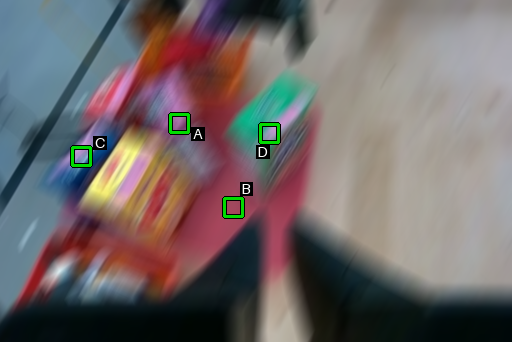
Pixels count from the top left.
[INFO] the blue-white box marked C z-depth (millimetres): 283
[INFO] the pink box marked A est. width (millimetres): 40
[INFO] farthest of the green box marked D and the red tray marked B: red tray
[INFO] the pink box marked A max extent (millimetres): 131
